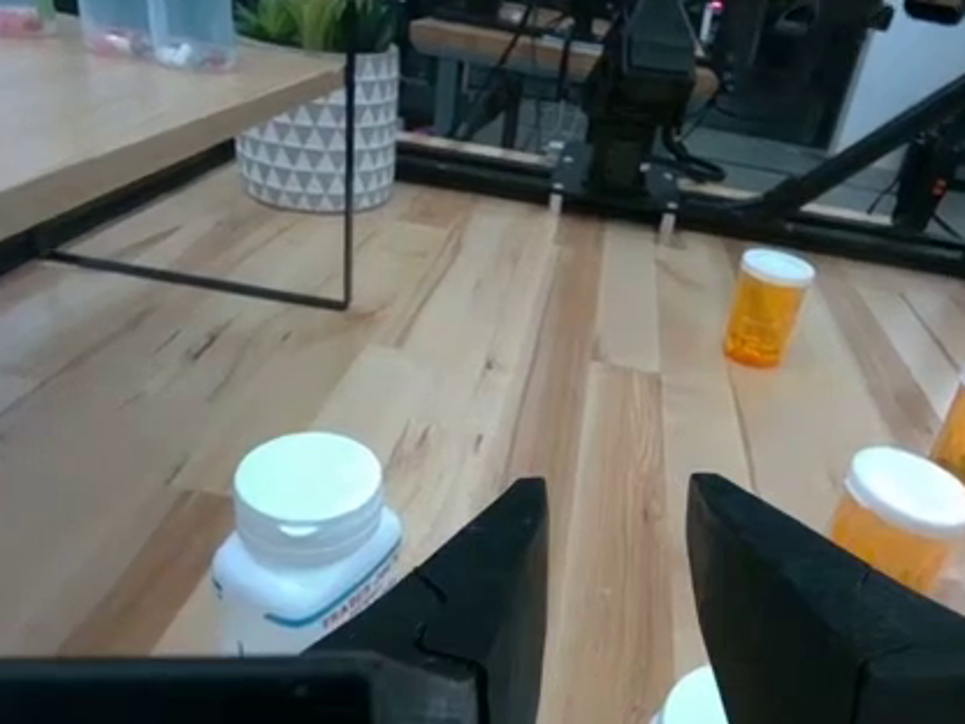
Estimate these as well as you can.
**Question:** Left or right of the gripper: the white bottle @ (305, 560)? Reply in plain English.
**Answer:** Left, I think.

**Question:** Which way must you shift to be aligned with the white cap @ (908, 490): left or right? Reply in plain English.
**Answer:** The answer is right.

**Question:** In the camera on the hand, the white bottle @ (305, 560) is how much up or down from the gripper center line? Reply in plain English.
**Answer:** Estimate: 55 mm down.

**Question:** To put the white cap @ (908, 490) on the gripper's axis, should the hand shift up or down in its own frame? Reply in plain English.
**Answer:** Go down.

